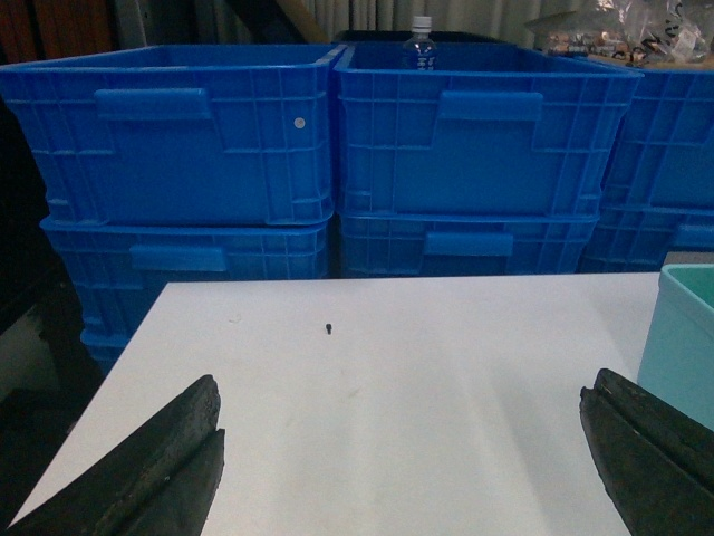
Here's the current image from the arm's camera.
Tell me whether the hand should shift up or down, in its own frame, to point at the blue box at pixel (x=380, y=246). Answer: down
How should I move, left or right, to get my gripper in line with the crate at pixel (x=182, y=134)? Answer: left
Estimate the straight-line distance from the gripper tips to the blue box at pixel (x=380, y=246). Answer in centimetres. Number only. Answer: 44.9
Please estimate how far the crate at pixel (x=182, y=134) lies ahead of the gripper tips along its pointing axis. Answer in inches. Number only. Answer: 14.7
